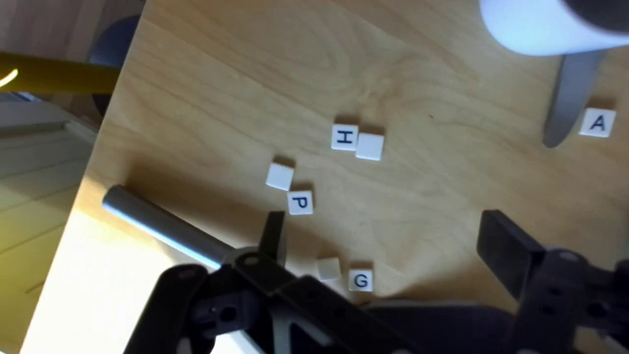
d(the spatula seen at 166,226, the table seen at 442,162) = 8.3 in.
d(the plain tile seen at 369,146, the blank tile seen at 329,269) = 4.1 in.
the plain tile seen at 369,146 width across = 0.8 in.
